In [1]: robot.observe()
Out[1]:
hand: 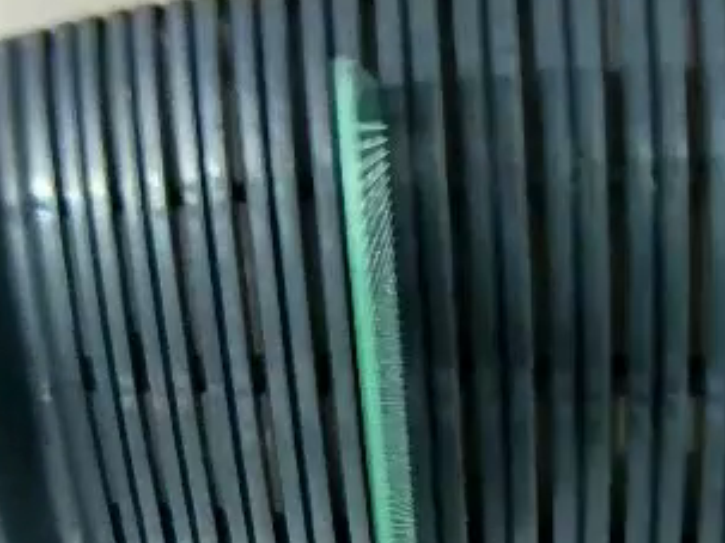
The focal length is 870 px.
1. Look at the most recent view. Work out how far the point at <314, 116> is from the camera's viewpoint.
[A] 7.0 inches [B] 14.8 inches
[A] 7.0 inches
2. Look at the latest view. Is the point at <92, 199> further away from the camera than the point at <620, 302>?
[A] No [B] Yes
[B] Yes
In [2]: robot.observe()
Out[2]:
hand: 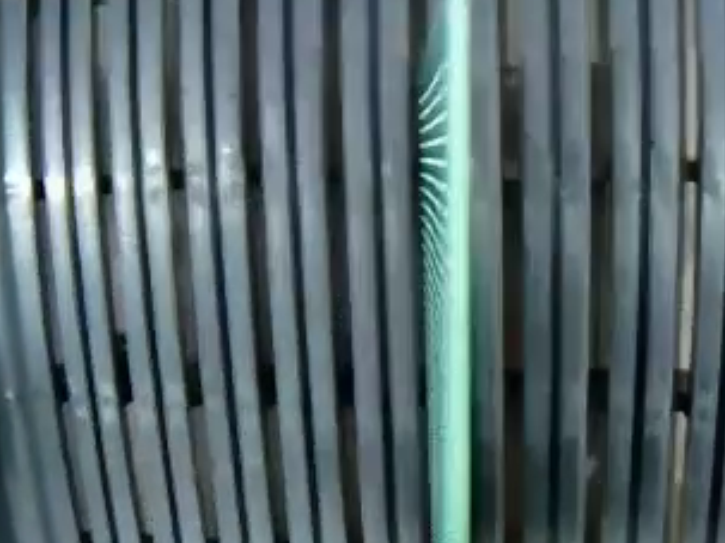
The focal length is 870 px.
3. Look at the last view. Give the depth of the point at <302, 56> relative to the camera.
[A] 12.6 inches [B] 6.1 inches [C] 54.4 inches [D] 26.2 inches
[B] 6.1 inches
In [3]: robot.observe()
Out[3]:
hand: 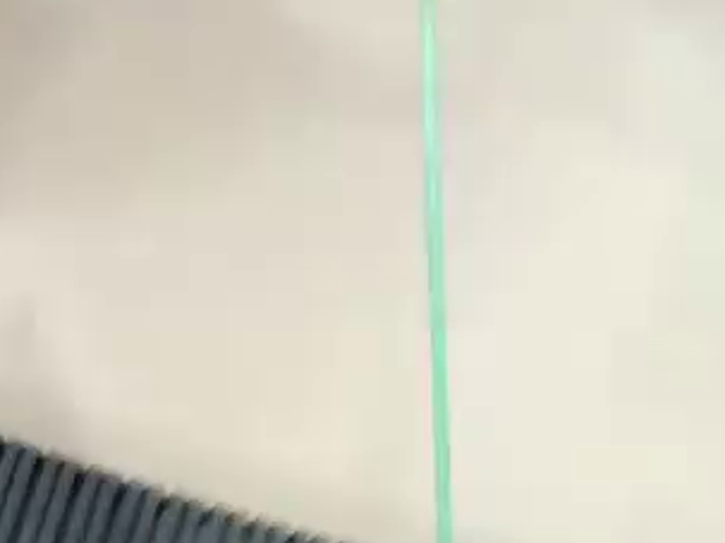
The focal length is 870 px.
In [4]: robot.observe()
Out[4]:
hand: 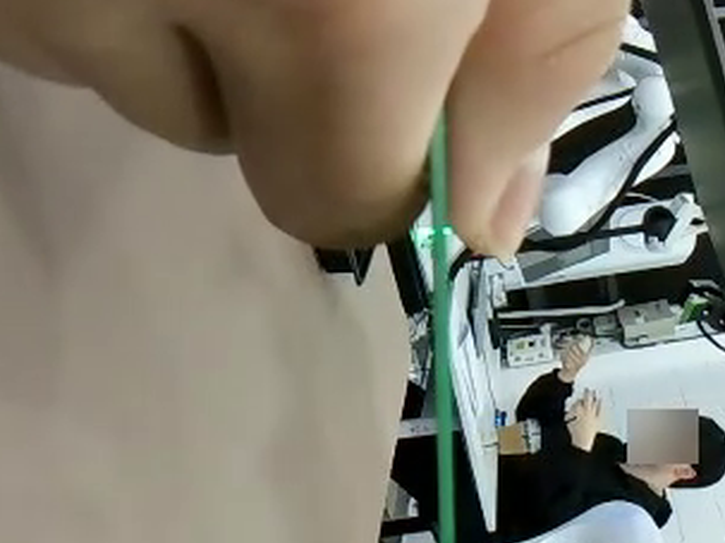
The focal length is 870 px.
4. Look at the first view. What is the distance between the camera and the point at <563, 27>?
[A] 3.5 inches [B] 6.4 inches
[B] 6.4 inches
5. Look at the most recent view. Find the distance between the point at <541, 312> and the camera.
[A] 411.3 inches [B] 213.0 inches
[B] 213.0 inches
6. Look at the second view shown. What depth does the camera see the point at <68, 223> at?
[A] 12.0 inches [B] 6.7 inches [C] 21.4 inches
[B] 6.7 inches
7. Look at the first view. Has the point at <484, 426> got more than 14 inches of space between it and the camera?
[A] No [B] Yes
[A] No
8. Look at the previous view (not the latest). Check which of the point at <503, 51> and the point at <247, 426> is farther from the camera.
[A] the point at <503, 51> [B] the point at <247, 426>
[A] the point at <503, 51>
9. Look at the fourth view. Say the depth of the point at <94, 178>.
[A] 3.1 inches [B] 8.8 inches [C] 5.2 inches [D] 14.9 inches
[D] 14.9 inches
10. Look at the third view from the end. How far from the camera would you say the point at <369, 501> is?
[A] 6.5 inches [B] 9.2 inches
[A] 6.5 inches
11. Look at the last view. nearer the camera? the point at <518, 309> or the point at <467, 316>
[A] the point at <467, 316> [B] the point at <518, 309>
[A] the point at <467, 316>
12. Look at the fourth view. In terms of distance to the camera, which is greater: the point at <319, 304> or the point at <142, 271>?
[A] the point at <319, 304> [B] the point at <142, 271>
[A] the point at <319, 304>
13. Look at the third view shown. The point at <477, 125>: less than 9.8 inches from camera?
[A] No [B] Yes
[A] No
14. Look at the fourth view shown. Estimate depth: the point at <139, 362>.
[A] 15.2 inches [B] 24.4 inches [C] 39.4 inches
[A] 15.2 inches
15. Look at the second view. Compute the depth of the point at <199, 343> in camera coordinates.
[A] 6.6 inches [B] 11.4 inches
[A] 6.6 inches
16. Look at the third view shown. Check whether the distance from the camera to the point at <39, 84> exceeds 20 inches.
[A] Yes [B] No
[B] No
